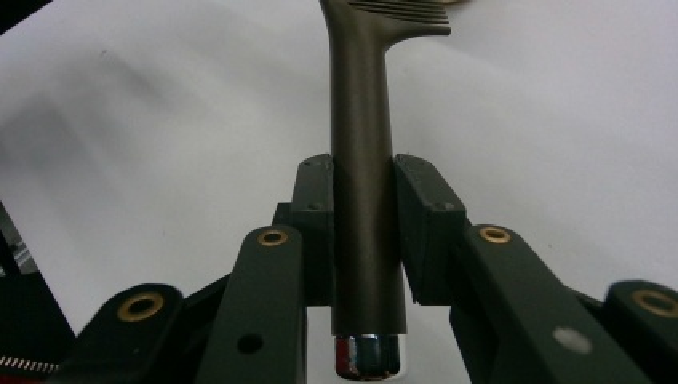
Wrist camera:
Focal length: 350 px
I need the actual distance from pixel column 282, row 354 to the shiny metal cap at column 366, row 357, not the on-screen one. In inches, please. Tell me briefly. Just about 1.5 inches.
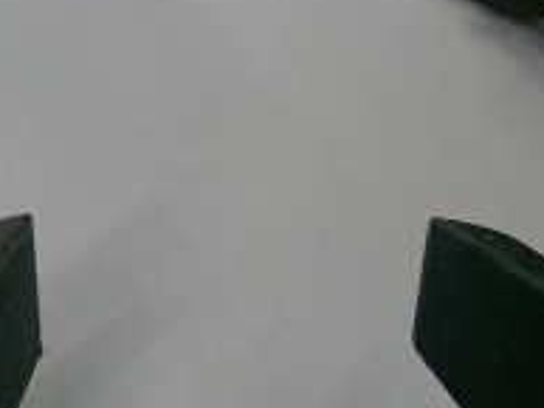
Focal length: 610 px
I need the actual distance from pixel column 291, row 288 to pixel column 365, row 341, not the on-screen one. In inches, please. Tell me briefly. Just about 1.1 inches.
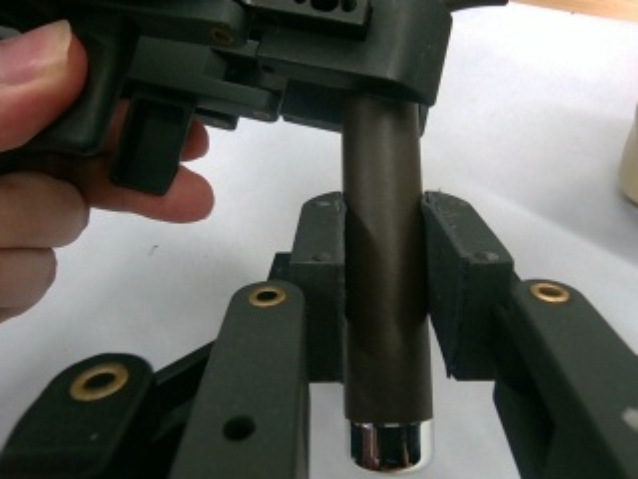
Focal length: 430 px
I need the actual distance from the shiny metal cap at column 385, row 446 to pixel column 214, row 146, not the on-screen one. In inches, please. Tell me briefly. Just about 10.9 inches.
